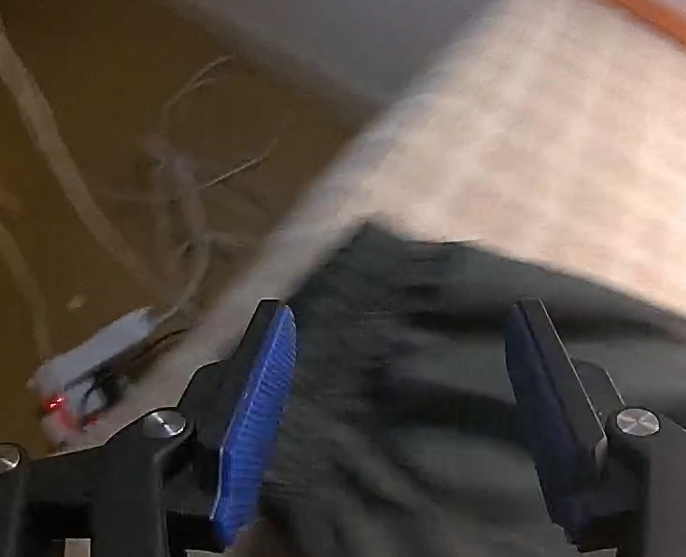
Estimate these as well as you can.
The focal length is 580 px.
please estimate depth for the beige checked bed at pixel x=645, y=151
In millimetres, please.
It's 315 mm away.
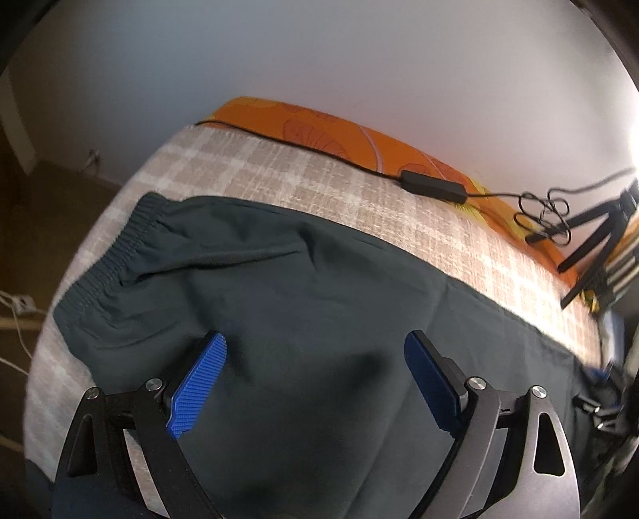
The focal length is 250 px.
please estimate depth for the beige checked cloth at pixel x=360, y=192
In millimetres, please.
It's 183 mm away.
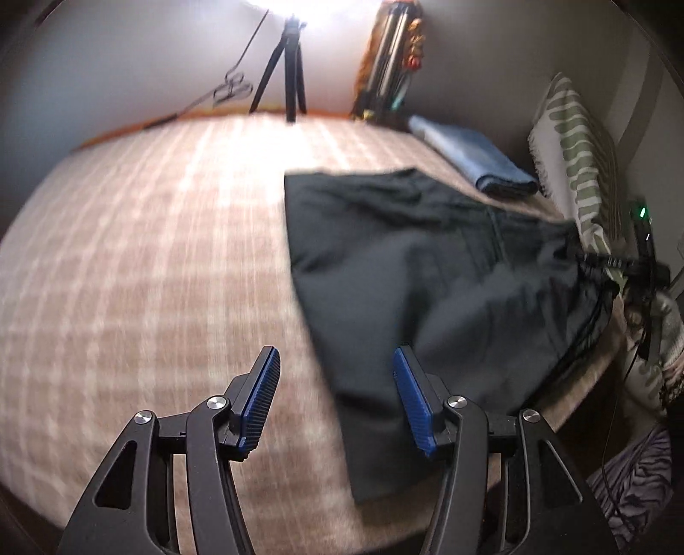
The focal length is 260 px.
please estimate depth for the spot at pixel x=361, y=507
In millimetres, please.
It's 105 mm away.
